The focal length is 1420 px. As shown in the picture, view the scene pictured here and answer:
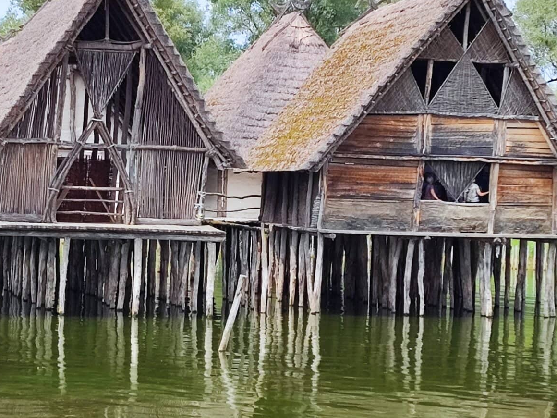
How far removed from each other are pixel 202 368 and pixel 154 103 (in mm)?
7434

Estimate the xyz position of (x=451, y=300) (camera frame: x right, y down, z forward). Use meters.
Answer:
(3.81, 2.01, 31.56)

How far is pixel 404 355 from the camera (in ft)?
72.3

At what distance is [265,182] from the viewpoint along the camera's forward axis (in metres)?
30.1

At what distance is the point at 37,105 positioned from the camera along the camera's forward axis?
25.0 m

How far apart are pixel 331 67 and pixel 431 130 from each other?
13.3 ft

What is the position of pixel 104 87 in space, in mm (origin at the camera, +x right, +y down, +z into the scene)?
(-3091, -2153, 25200)

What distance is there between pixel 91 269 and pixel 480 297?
26.3ft

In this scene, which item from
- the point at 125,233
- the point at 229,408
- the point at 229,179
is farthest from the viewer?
the point at 229,179

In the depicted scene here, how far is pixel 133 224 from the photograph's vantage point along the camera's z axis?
1002 inches

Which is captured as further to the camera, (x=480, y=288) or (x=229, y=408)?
(x=480, y=288)

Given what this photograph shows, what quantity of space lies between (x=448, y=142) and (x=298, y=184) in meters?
3.07

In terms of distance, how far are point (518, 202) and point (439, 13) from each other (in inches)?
166

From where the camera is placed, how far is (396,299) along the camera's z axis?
3262 centimetres

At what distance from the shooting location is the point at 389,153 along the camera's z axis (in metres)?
27.3

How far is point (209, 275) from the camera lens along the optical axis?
26228 millimetres

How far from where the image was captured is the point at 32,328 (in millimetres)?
23225

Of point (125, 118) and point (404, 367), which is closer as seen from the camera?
point (404, 367)

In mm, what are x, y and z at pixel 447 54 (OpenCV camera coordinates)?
(3216, -2945, 27208)

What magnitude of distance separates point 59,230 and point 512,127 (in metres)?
9.20

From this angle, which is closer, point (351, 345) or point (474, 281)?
point (351, 345)

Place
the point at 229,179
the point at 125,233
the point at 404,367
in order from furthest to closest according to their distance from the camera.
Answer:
1. the point at 229,179
2. the point at 125,233
3. the point at 404,367

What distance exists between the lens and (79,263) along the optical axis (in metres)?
31.4
